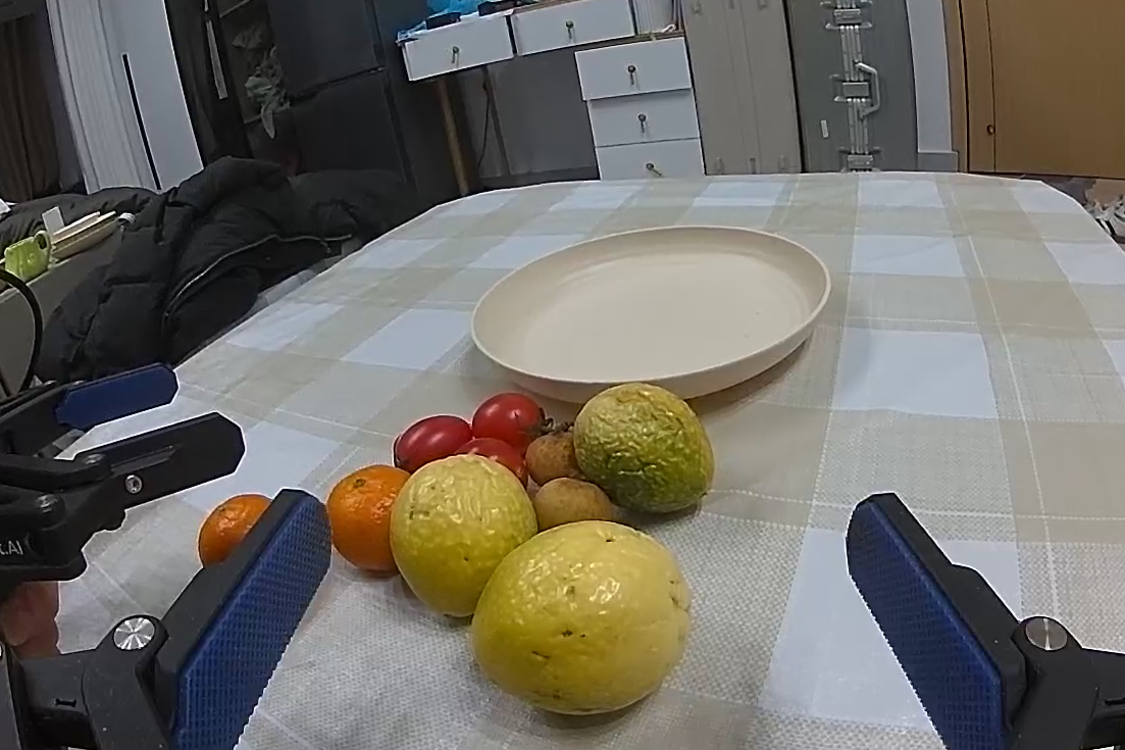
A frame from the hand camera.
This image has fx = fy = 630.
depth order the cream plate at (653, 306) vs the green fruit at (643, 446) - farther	the cream plate
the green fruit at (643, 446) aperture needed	2.1 inches
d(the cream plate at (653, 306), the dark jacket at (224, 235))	27.9 inches
